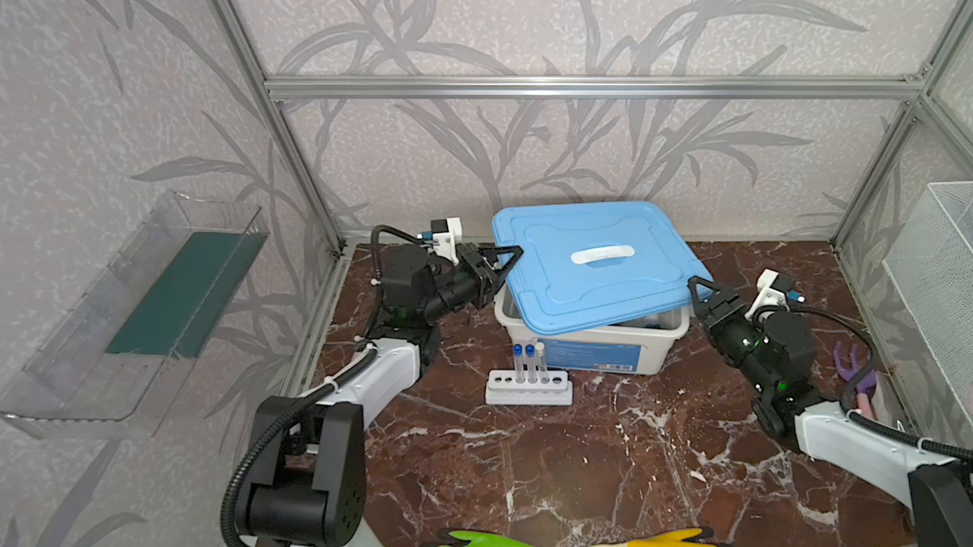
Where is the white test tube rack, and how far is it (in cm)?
(505, 388), 96.7 cm
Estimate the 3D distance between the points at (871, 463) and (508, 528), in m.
0.540
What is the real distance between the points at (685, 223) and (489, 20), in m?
0.621
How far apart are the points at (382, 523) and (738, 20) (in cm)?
102.8
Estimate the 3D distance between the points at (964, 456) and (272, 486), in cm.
61.8
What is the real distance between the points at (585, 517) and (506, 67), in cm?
79.2
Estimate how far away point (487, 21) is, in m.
0.904
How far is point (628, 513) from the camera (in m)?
0.855
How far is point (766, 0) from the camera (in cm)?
88.6
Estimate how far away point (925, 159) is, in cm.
100.6
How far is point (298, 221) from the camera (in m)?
1.143
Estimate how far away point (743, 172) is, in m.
1.154
